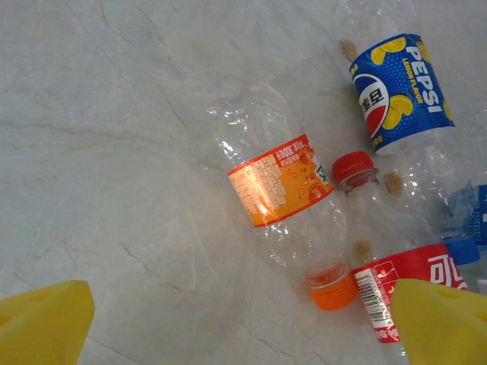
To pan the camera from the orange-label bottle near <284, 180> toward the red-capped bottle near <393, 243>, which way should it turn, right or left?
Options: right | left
right
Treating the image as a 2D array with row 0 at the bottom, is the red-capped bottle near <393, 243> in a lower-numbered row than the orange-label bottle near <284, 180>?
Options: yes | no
yes
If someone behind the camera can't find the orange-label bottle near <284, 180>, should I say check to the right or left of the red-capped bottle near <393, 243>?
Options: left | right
left
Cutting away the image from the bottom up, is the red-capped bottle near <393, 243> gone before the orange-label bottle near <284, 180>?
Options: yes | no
yes
